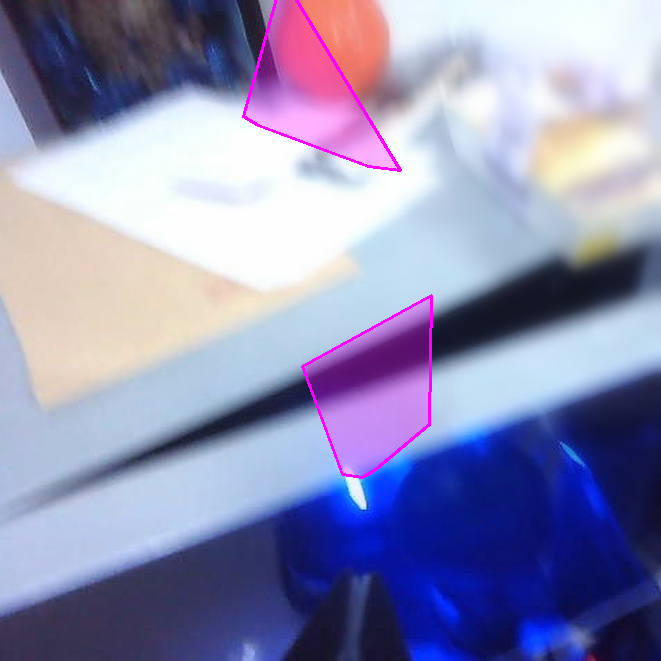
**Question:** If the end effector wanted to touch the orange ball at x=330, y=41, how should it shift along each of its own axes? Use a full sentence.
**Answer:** In gripper coordinates, the offset from the fingertips to the orange ball at x=330, y=41 is 5.1 centimeters left, 4.7 centimeters up and 36.8 centimeters forward.

